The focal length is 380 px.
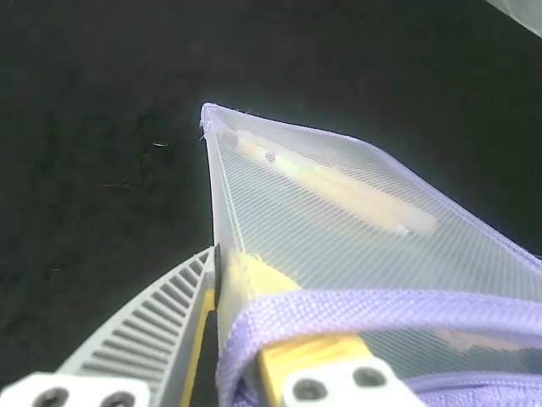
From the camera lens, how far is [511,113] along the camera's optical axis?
313 millimetres

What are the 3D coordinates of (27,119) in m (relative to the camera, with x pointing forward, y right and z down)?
(0.273, -0.165, -0.056)

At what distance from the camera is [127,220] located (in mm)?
267

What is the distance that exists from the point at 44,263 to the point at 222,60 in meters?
0.191

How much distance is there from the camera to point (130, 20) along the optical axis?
0.293m

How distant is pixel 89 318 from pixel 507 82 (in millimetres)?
366

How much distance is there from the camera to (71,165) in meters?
0.270

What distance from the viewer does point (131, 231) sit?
26.6 centimetres

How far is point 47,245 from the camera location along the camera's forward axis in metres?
0.258

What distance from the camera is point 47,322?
250mm

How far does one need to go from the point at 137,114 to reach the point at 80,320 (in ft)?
0.482

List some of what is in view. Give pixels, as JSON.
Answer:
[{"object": "pouch mesh", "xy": [339, 229]}]

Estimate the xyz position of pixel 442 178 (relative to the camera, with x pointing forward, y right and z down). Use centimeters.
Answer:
(29.7, 13.9, -1.5)

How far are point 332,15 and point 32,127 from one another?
0.795 ft

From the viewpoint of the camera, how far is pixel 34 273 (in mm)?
254
